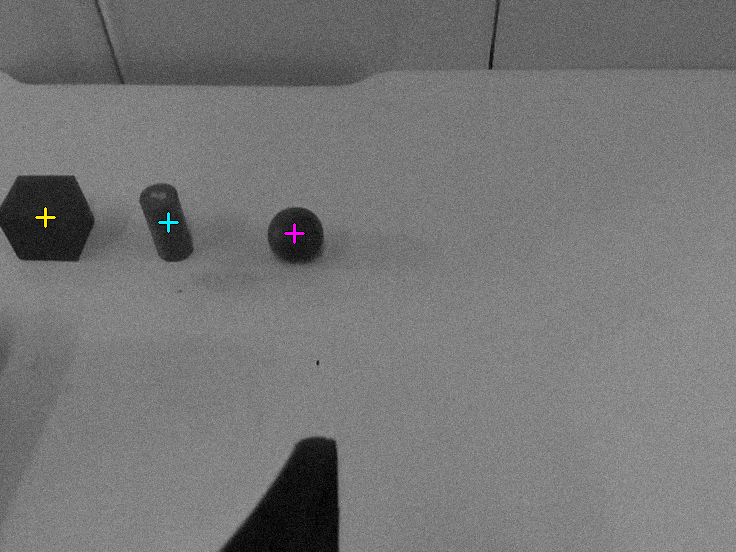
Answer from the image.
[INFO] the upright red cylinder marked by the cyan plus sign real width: 3 cm.
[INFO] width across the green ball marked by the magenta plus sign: 4 cm.
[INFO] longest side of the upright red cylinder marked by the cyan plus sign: 7 cm.
